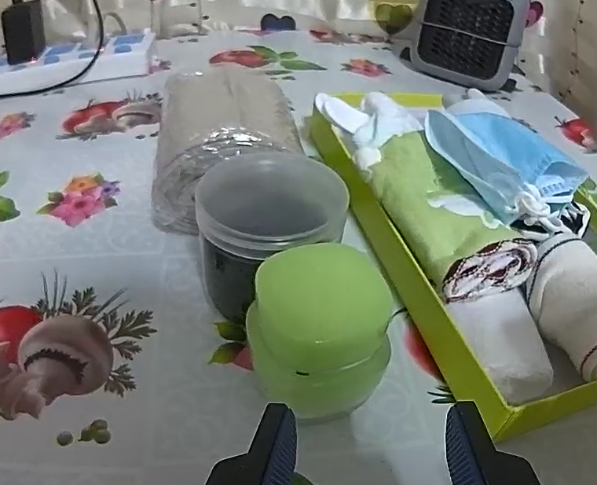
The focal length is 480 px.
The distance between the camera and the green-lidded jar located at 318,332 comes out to 6 inches.
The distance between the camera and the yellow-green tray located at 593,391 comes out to 7 inches.
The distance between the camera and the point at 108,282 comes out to 10 inches.
